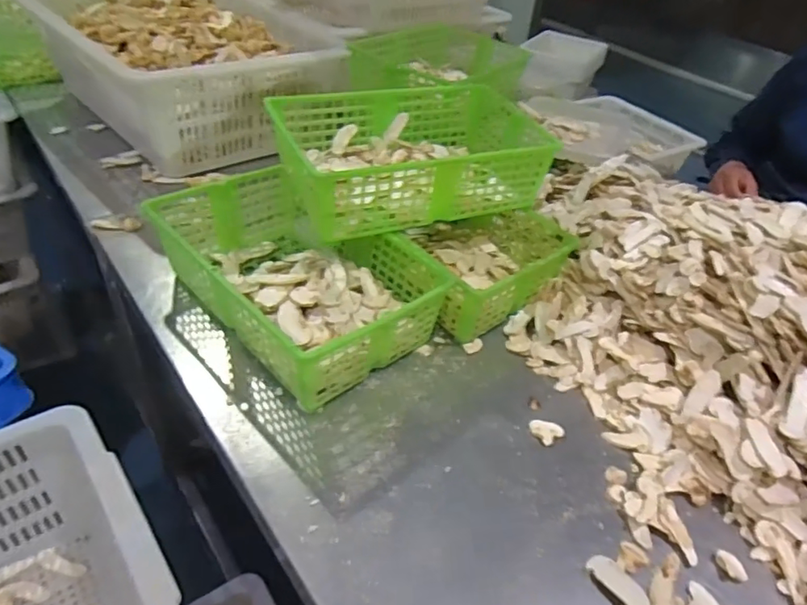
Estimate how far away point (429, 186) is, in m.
0.704
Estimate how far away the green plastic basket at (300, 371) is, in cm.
69.9
